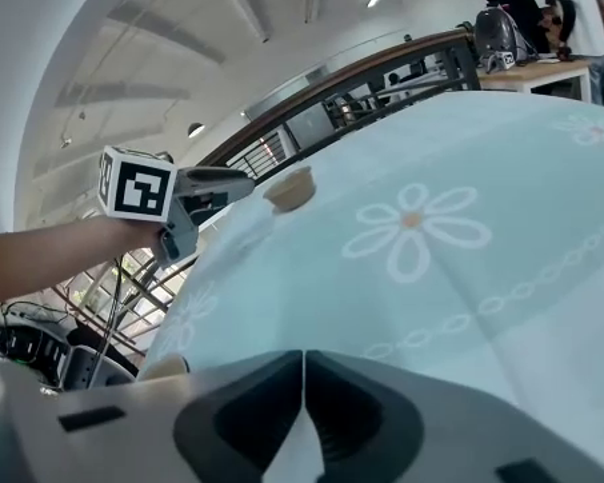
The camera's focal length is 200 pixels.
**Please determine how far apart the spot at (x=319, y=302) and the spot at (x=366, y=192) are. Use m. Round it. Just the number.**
0.20

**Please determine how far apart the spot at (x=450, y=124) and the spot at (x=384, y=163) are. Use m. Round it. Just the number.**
0.20

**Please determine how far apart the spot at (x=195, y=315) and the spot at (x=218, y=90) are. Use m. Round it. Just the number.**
6.56

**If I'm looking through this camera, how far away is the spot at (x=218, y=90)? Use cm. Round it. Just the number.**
470

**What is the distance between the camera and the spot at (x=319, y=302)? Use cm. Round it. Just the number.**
19

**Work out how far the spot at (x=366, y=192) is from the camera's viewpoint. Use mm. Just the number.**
309

